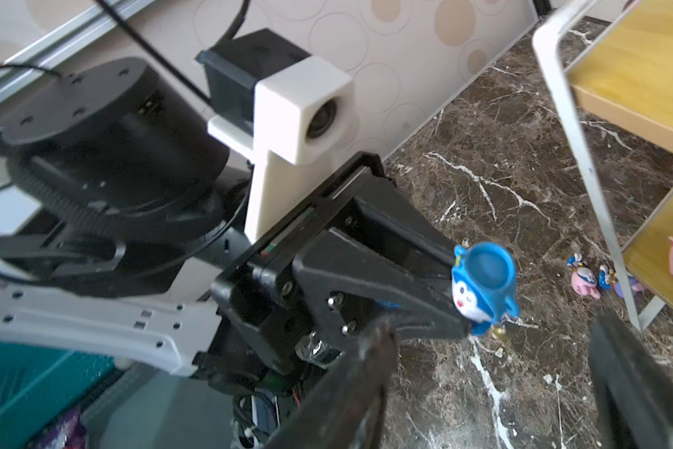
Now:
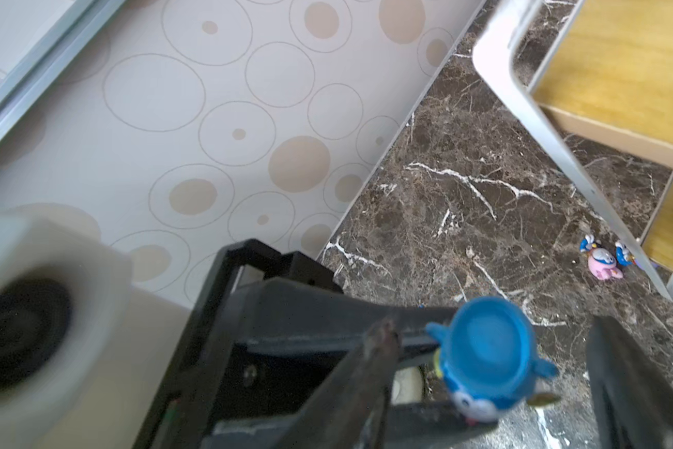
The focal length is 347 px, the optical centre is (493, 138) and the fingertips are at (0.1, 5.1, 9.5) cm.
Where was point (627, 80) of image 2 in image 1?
[637, 80]
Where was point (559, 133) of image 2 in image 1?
[578, 110]
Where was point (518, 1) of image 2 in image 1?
[569, 9]
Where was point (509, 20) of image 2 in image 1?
[560, 18]
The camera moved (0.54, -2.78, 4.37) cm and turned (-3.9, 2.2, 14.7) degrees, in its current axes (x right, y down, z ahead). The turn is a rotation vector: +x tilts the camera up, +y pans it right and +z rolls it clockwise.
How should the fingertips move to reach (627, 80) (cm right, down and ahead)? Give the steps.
Same point in image 1: (637, 80)
Lens distortion: small
Corrected for the turn = (637, 80) rotated by (3.9, -2.2, -14.7) degrees = (602, 23)
Shift in y = 23 − 80 = -57 px
Pixels from centre = 23 − 138 = -115 px
Depth = (focal length × move down − pixels from centre × move ahead) ÷ shift = (347 × (-2.78) − (-115) × 4.37) ÷ (-57) = (-964.66 − (-502.55)) ÷ (-57) = -462.11 ÷ (-57) = 8.1 cm
Right of the camera ≈ 3.1 cm
Down from the camera ≈ -1.2 cm
From the fingertips = (right, down, depth) − fingertips = (3.1, -1.2, 8.1) − (0.1, 5.1, 9.5) = (3.0, -6.3, -1.4) cm
If I closed now, would that point be between the fingertips? no
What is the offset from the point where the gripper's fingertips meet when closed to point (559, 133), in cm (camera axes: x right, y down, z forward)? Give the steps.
Same point in image 1: (578, 110)
Lens distortion: small
Corrected for the turn = (578, 110) rotated by (3.9, -2.2, -14.7) degrees = (552, 68)
Shift in y = 68 − 133 = -65 px
Pixels from centre = 68 − 138 = -70 px
Depth = (focal length × move down − pixels from centre × move ahead) ÷ shift = (347 × (-2.78) − (-70) × 4.37) ÷ (-65) = (-964.66 − (-305.9)) ÷ (-65) = -658.76 ÷ (-65) = 10.1 cm
Right of the camera = (x − centre x) × depth ÷ focal length = (559 − 493) × 10.1 ÷ 347 = 1.9 cm
Down from the camera = (y − centre y) × depth ÷ focal length = (133 − 138) × 10.1 ÷ 347 = -0.1 cm
From the fingertips = (right, down, depth) − fingertips = (1.9, -0.1, 10.1) − (0.1, 5.1, 9.5) = (1.8, -5.2, 0.6) cm
If I closed now, would that point be between the fingertips? no
